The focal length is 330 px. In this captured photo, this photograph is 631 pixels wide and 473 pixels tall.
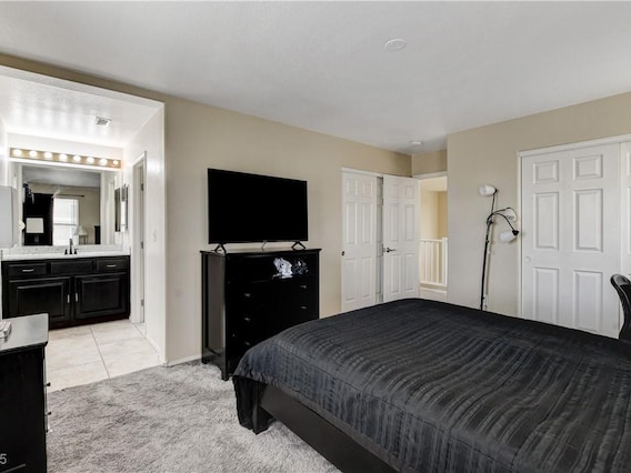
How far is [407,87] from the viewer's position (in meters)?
2.92

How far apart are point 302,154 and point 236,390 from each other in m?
2.81

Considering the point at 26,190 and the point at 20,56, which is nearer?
the point at 20,56

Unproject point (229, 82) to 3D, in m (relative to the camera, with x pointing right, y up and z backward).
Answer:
(-0.73, 1.30, -2.76)

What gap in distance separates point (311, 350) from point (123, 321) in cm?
376

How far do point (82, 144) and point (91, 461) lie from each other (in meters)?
4.11

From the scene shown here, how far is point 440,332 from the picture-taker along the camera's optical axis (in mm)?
2035

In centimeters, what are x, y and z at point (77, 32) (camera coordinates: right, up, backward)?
(-150, 128, -202)

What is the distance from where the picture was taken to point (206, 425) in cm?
210

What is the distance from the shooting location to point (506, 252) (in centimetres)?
390

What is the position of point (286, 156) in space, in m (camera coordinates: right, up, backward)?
(-0.35, 0.94, -3.88)

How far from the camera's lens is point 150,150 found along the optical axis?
3.42m

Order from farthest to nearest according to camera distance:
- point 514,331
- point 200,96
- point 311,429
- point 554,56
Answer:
point 200,96
point 554,56
point 514,331
point 311,429

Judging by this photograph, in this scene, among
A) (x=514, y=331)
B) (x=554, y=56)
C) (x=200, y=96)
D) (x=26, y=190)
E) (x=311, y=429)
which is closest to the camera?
(x=311, y=429)

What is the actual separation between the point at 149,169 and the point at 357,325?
9.02 feet

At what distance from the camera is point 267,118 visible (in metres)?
3.67

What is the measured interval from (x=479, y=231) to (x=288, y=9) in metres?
3.33

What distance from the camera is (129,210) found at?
4.36 metres

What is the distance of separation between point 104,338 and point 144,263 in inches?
38.2

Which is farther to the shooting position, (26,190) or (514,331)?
(26,190)

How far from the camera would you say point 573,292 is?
3.46 m

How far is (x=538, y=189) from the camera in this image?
145 inches

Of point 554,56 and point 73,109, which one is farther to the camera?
point 73,109
